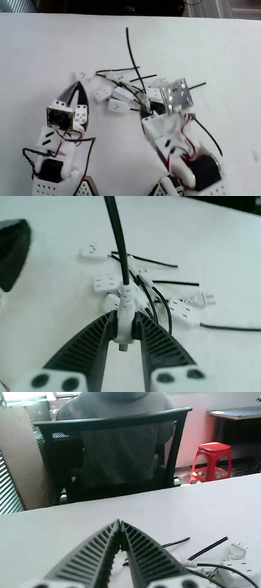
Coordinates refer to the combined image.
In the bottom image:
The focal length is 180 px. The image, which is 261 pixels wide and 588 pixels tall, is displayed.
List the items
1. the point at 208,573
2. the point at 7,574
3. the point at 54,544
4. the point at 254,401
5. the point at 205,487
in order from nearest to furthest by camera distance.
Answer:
1. the point at 208,573
2. the point at 7,574
3. the point at 54,544
4. the point at 205,487
5. the point at 254,401

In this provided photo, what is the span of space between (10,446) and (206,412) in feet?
6.497

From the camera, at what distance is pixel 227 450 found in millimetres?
1677

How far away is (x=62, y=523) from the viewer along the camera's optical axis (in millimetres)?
468

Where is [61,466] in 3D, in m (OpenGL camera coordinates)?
(-0.236, 0.080, -0.634)

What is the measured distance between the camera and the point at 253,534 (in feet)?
1.070

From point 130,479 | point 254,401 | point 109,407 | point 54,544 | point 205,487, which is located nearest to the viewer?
point 54,544

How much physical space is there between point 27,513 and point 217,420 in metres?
2.211

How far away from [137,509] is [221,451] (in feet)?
4.899

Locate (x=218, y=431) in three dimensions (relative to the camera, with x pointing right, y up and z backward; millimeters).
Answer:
(1026, 672, -2146)

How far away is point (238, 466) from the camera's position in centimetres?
232.1

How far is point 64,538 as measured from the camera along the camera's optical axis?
41.0 cm

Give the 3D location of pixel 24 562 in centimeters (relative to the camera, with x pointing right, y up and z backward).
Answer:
(-20.9, -14.4, -36.4)

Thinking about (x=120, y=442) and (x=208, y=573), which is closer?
(x=208, y=573)

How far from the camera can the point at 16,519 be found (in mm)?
531

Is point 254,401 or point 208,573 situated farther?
point 254,401

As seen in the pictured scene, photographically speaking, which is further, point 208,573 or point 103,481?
point 103,481

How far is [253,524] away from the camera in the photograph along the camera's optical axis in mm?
350

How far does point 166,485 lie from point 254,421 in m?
2.007

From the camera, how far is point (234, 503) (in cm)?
42.1

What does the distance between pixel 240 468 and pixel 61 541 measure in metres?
2.428

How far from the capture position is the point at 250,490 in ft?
1.516

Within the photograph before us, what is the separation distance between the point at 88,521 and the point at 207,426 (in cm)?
211.1
